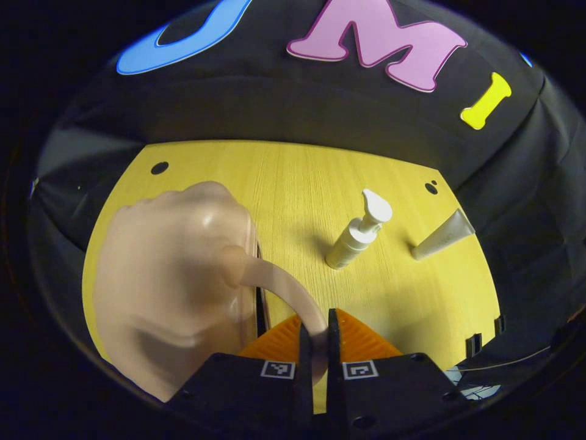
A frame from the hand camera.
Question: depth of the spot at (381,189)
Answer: From the look of it, the spot at (381,189) is 0.494 metres from the camera.

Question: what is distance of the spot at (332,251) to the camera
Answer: The distance between the lens and the spot at (332,251) is 0.329 metres.

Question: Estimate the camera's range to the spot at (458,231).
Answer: The estimated depth of the spot at (458,231) from the camera is 0.260 metres.

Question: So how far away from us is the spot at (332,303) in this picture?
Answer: The camera is separated from the spot at (332,303) by 0.317 metres.

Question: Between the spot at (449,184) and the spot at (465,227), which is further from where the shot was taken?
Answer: In this photo, of the spot at (465,227) and the spot at (449,184), the more distant one is the spot at (449,184).

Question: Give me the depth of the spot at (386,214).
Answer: Looking through the camera, the spot at (386,214) is about 0.221 metres away.

